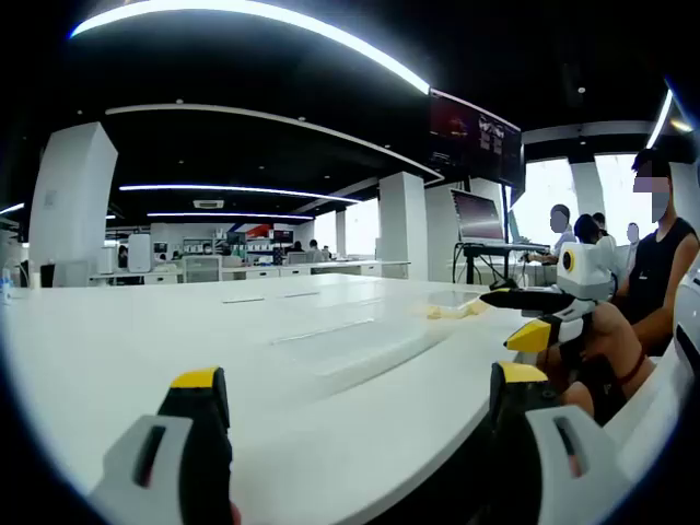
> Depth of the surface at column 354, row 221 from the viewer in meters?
5.38
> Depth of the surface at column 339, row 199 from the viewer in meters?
5.08
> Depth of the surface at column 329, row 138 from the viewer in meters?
2.88
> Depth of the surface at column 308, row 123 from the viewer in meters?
2.39
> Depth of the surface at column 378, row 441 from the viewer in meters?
0.20
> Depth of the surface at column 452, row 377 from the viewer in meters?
0.33
